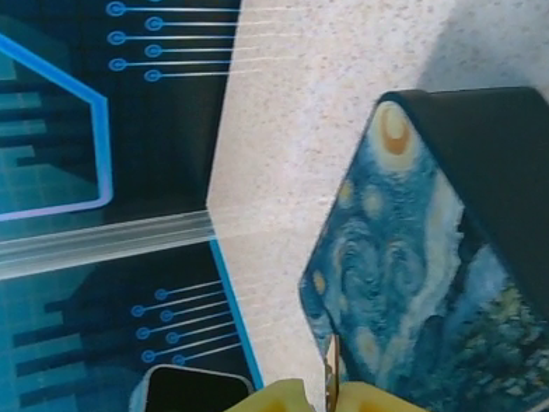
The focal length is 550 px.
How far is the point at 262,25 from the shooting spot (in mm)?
542

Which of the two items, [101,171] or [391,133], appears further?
[101,171]

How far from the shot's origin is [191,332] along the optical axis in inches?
33.12

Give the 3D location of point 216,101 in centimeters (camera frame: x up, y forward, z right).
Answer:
(13.7, 73.3, -7.5)

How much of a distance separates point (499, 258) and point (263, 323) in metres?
0.542

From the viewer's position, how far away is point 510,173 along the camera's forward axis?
0.638ft

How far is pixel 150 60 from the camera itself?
0.647 meters

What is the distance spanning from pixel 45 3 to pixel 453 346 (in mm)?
522

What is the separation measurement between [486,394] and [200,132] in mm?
635

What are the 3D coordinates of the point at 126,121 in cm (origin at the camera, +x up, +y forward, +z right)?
(10.8, 71.5, -18.6)

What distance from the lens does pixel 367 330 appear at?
0.264 meters

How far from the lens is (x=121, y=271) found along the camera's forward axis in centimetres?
87.7

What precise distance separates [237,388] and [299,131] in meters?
0.312

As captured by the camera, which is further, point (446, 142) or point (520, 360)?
point (446, 142)

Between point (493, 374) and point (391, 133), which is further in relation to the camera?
point (391, 133)

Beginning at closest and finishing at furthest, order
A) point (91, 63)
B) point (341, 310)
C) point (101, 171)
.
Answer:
point (341, 310) → point (91, 63) → point (101, 171)

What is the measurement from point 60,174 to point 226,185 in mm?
221

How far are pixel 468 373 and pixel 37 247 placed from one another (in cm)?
77.9

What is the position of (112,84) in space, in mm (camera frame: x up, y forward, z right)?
(142, 661, -188)

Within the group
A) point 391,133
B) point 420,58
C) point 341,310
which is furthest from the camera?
point 420,58

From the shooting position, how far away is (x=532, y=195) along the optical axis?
0.190m

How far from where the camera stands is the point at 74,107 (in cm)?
67.2

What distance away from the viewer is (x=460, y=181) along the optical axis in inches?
7.35
